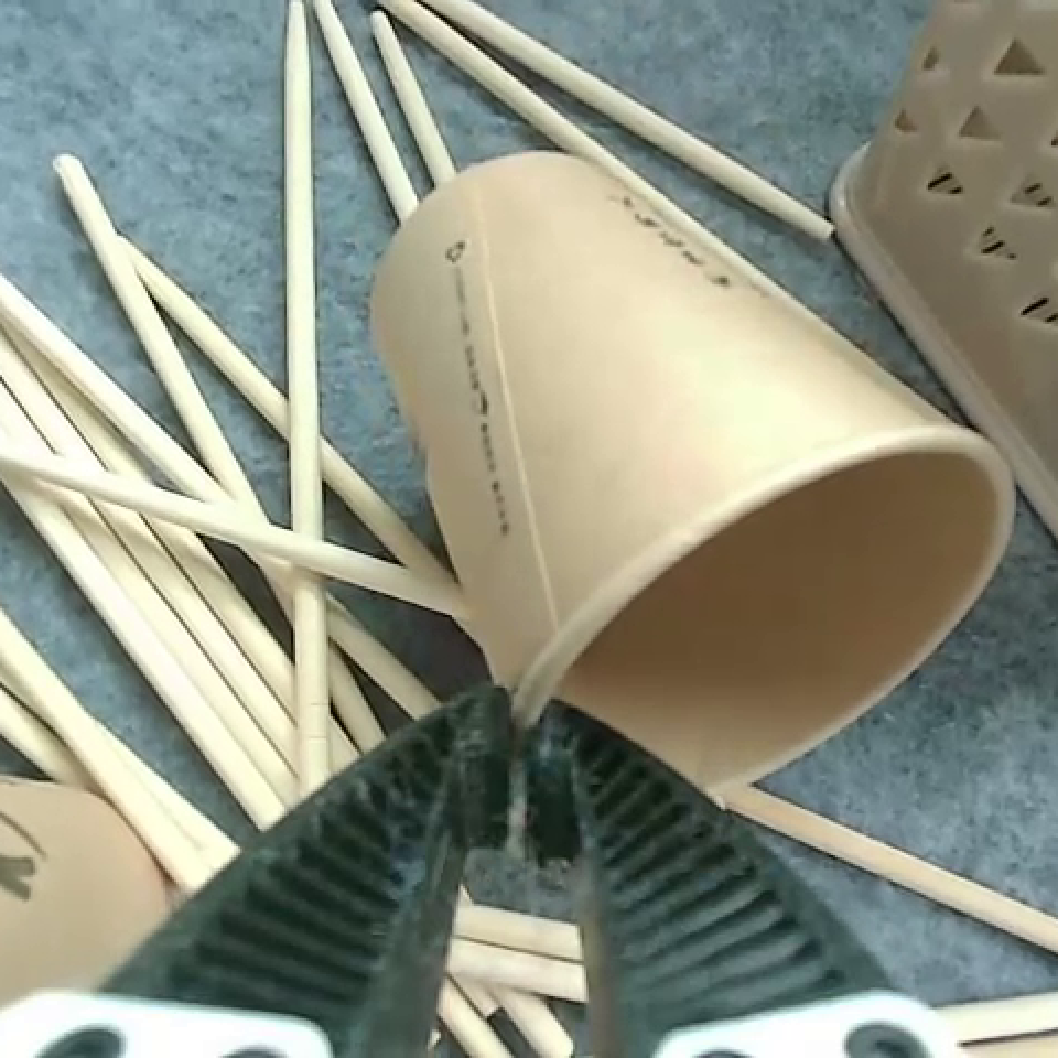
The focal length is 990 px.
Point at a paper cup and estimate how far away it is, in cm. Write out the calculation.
Position in the image: (726, 552)
Opposite edges: (374, 296), (895, 681)
Size in the image = √((895 - 374)² + (681 - 296)²) = 648 px
True size ≈ 10.0 cm
Depth = focal length · true size / size in the image = 990 · 10.0 / 648 = 15.3 cm
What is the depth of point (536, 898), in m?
0.18
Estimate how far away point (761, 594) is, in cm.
16.2
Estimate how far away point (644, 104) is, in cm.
23.5
